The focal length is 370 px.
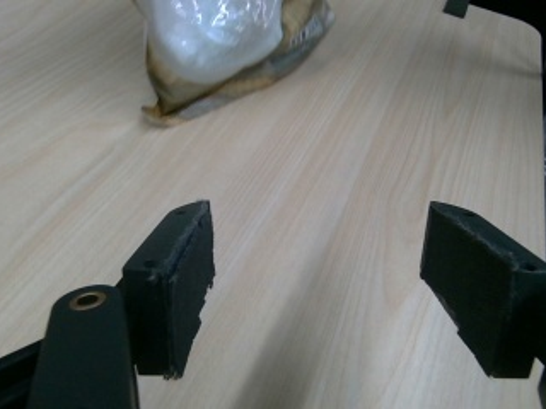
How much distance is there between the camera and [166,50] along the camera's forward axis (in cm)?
21.1

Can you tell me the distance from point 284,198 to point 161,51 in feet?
0.36

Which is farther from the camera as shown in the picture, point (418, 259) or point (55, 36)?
point (55, 36)

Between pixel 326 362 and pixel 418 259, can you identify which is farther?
pixel 418 259

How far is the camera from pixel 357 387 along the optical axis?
0.14 metres

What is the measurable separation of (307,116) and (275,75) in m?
0.04

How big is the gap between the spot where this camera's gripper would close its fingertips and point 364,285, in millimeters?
67

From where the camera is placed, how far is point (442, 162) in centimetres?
22.0

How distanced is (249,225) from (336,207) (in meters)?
0.05

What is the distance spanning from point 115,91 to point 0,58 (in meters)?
0.08

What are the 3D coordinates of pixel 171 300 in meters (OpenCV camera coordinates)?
(-0.019, 0.018, 0.069)

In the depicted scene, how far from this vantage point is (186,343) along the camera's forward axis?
7.8cm

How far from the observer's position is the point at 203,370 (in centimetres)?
13.9

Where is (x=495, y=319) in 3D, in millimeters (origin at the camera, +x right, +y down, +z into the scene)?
(44, 23, 71)

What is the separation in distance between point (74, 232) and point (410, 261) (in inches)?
6.16

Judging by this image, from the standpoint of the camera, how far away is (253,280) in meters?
0.16

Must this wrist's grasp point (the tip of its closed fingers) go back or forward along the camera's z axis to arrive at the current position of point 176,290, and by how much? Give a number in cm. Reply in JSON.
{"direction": "back", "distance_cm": 4.2}

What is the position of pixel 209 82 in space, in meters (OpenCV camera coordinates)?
(-0.037, -0.071, 0.217)

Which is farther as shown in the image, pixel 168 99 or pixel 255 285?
pixel 168 99

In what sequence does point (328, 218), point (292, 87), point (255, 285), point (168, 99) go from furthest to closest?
1. point (292, 87)
2. point (168, 99)
3. point (328, 218)
4. point (255, 285)

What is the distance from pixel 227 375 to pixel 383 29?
29.5cm

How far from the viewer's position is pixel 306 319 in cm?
15.5

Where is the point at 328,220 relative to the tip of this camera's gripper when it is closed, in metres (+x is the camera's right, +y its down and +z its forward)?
(0.014, 0.001, 0.073)

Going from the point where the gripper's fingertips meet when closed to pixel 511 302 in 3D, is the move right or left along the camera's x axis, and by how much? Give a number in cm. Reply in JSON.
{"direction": "right", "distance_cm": 3.1}

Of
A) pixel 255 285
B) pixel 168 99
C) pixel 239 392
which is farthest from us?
pixel 168 99

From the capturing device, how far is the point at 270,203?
7.44 inches

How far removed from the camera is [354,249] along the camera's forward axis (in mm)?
177
